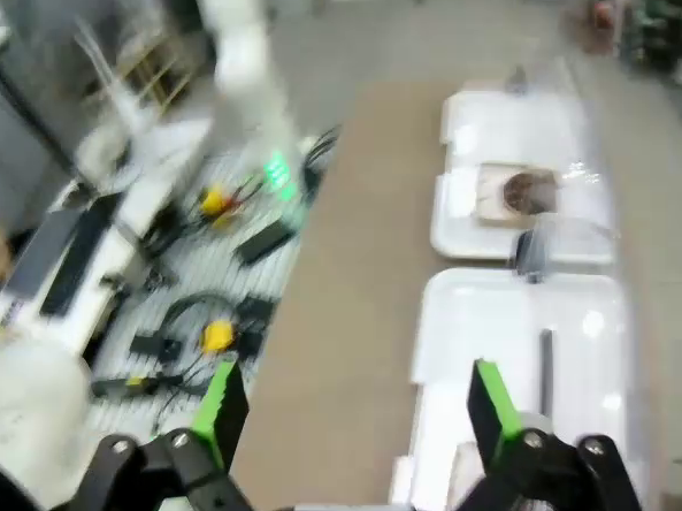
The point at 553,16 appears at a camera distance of 2.7 m.
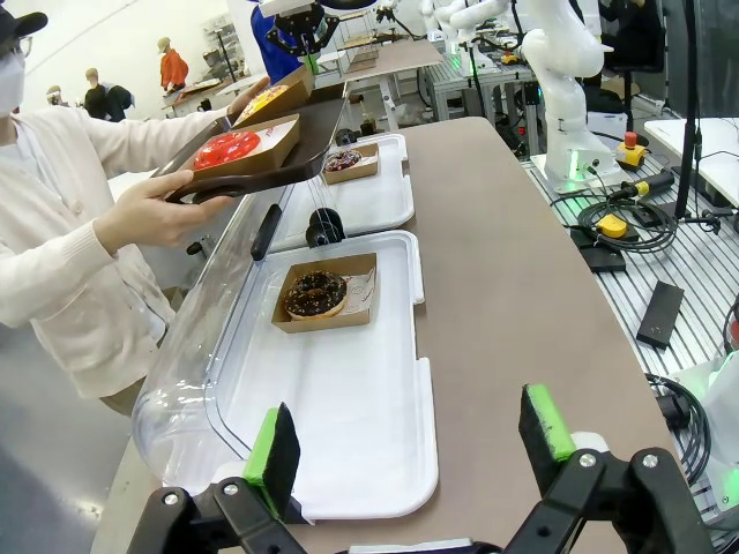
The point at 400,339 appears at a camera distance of 0.5 m.
